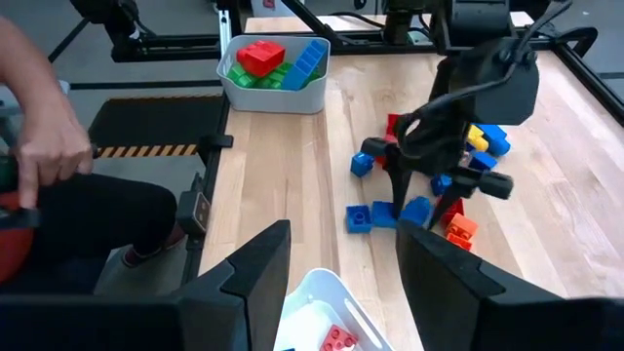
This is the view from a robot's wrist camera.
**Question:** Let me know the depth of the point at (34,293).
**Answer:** approximately 63.2 cm

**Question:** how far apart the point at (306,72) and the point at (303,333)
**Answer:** approximately 39.4 cm

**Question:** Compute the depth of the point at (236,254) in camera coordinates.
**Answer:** approximately 7.8 cm

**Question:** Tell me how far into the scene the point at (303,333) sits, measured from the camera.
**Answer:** approximately 36.4 cm

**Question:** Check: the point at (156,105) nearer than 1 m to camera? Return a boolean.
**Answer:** false

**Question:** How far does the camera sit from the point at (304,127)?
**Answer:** approximately 57.9 cm

